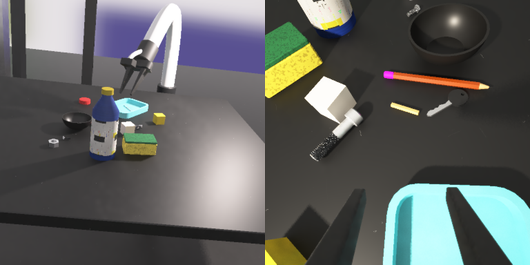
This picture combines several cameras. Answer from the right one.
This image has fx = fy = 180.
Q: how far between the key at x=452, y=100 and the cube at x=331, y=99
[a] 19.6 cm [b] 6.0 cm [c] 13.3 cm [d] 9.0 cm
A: c
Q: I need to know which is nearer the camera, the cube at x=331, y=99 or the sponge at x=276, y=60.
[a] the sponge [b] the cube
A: b
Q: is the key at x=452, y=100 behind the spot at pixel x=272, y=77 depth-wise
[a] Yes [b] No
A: b
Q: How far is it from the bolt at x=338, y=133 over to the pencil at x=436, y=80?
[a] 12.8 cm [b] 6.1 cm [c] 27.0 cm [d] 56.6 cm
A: a
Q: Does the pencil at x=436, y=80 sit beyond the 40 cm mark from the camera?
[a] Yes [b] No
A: b
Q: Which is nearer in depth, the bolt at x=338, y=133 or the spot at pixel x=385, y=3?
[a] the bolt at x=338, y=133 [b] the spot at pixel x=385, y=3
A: a
